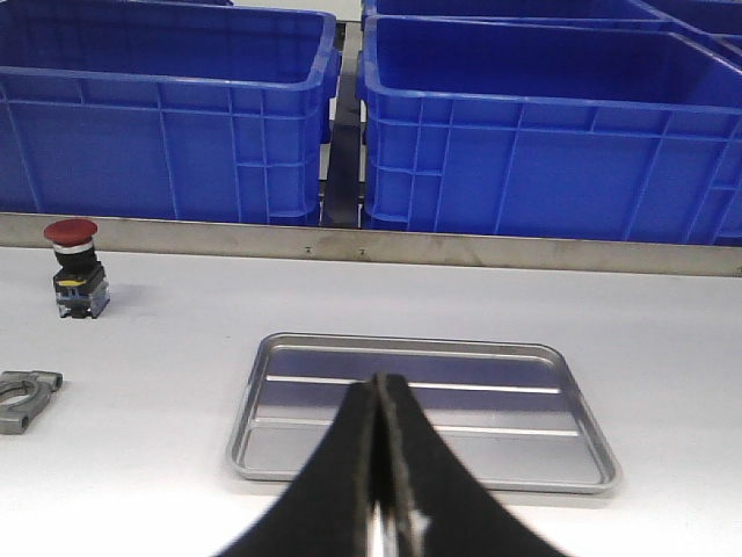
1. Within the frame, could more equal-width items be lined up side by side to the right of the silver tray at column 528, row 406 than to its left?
No
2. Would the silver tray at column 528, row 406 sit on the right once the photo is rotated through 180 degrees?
No
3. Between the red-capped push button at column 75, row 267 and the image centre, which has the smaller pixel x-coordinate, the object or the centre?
The object
